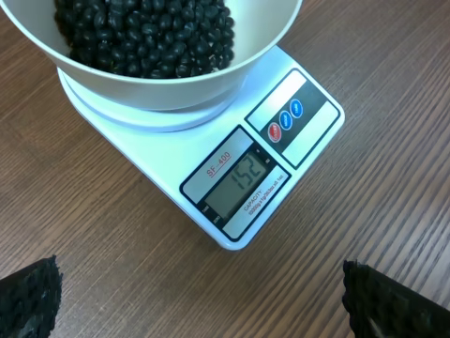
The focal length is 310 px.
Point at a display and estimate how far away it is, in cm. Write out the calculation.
Position in the image: (238, 184)
Opposite edges: (214, 211), (261, 160)
Span in pixels = sqrt((261 - 214)^2 + (211 - 160)^2) = 69 px
Physical span ≈ 5.1 cm
Distance = focal length * physical span / span in pixels = 310 * 5.1 / 69 = 22.9 cm
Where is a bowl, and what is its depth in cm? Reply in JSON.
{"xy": [262, 17], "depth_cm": 20.5}
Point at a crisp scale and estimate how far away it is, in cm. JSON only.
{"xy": [225, 155], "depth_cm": 22.2}
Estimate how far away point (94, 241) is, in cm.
21.6
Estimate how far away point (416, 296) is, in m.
0.072
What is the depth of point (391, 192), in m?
0.257
